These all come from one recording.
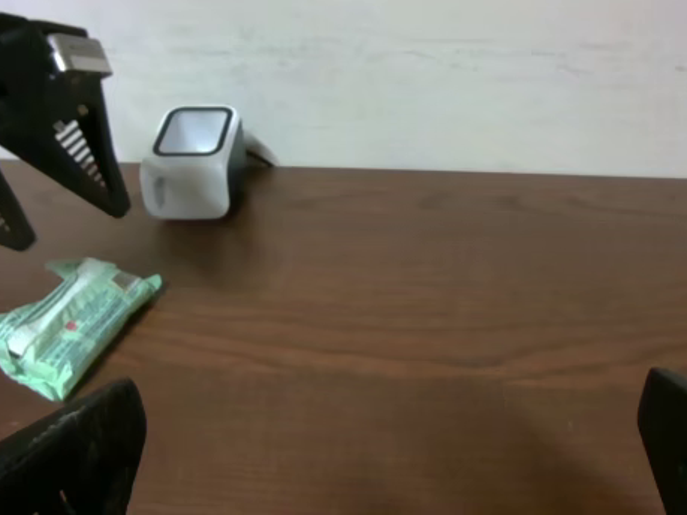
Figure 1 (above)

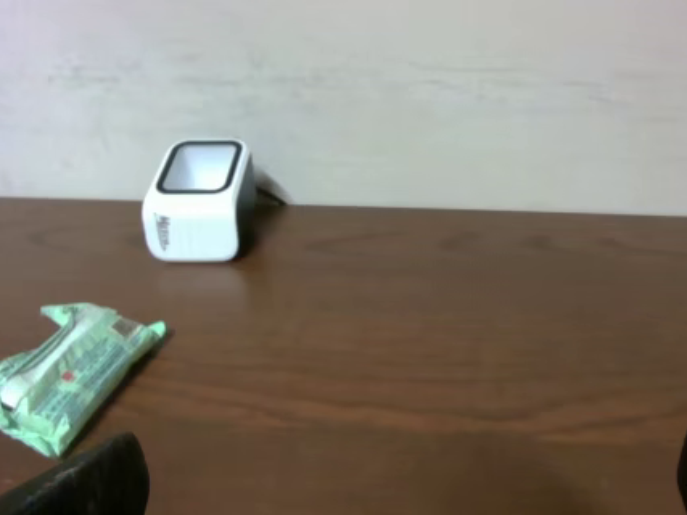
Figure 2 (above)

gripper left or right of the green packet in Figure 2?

Right.

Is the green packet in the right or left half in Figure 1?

Left.

